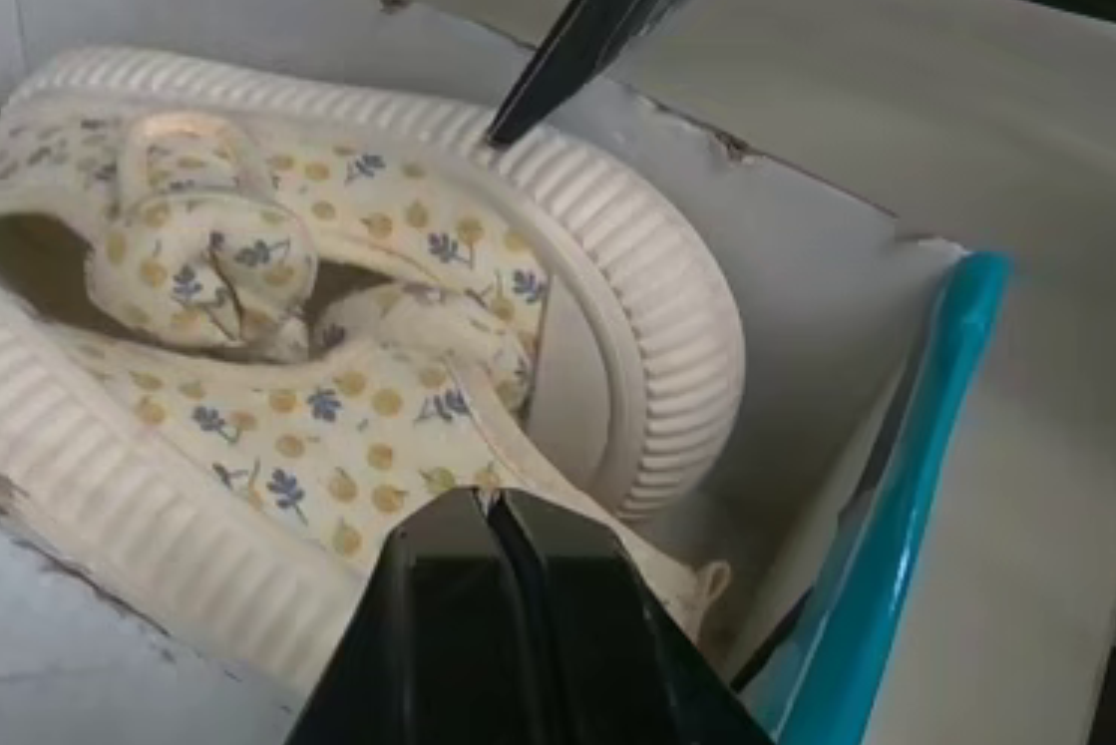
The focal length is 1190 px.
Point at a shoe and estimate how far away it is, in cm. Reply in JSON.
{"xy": [234, 198], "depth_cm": 19.2}
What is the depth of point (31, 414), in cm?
16.7
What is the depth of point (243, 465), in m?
0.18
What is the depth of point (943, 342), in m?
0.18
